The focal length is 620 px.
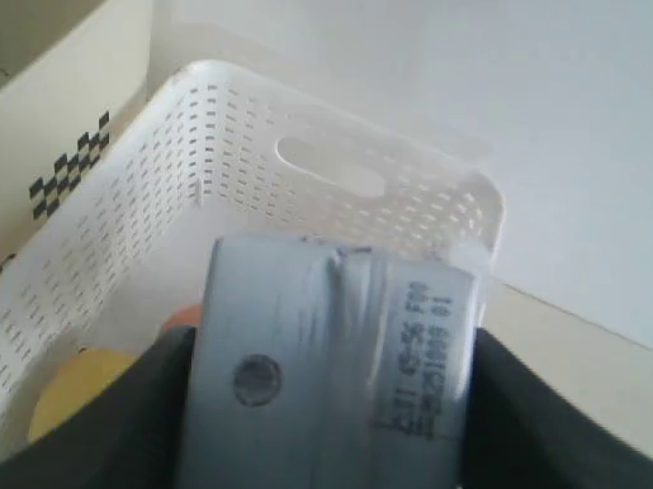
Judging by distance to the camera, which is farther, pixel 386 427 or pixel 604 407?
pixel 604 407

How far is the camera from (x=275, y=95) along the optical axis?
10.31 inches

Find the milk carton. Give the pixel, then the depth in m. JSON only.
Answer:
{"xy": [326, 388], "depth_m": 0.097}

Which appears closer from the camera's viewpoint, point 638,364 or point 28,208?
point 28,208

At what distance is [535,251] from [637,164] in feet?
0.239

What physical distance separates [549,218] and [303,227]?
11.7cm

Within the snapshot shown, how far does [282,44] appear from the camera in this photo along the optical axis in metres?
0.269

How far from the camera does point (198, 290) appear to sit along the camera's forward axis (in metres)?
0.295

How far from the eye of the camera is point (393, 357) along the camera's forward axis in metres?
0.096

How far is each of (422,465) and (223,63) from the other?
0.205 metres

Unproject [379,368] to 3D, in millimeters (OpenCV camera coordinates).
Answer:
(8, 19, 96)

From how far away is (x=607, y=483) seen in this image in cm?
7.2

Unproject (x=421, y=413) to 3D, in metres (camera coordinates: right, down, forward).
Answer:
(0.014, 0.025, 0.096)

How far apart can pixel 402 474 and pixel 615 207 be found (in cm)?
21.4

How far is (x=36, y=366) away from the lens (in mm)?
234

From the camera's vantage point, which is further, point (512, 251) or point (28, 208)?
point (512, 251)

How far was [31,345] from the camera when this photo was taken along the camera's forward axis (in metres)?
0.221

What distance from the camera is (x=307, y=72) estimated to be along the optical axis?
0.276 meters
